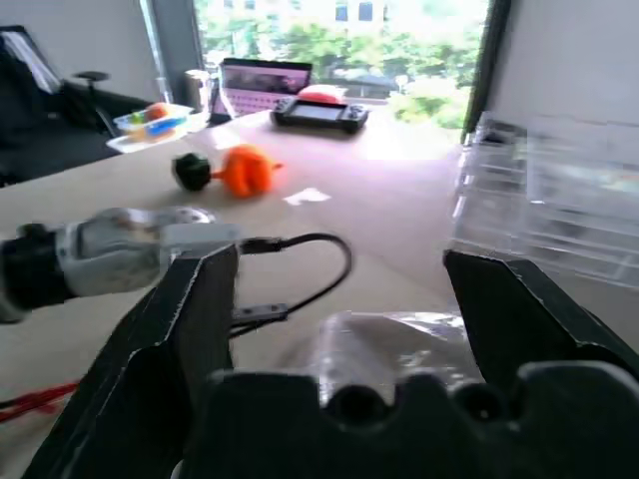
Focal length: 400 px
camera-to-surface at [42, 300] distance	28.4 cm
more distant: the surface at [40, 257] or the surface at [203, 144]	the surface at [203, 144]
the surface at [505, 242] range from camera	43.6 cm
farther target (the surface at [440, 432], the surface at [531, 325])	the surface at [531, 325]
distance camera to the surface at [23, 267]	27.3 cm
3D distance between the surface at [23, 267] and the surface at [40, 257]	1.3 cm
